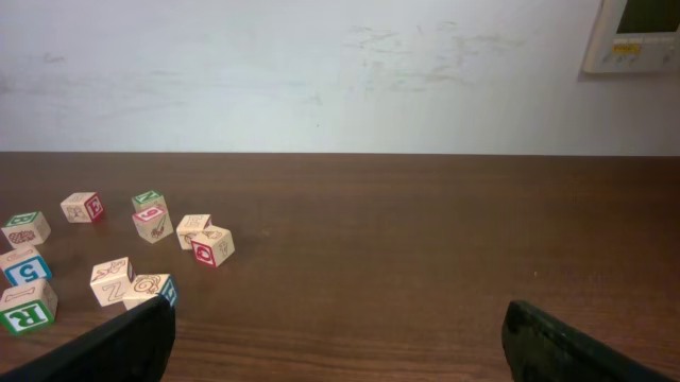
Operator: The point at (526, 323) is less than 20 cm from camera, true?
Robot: yes
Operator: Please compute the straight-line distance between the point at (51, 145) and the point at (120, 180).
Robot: 25 cm
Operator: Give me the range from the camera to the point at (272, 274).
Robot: 36 cm
